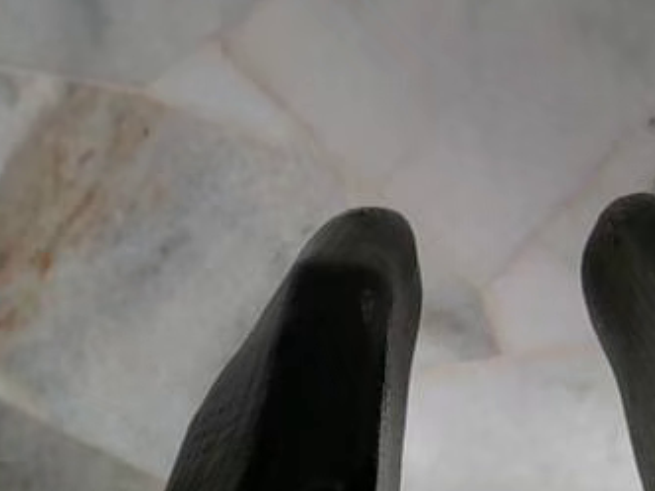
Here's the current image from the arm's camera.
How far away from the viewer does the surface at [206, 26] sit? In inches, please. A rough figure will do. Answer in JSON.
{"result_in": 29}
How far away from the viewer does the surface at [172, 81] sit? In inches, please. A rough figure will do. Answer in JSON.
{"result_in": 30}
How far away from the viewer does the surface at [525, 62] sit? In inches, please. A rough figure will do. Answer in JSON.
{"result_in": 25}
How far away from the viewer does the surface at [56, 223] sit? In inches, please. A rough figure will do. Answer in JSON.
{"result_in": 32}
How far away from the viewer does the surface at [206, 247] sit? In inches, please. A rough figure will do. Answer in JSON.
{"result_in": 30}
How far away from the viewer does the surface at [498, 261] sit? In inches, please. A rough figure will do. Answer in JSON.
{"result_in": 26}
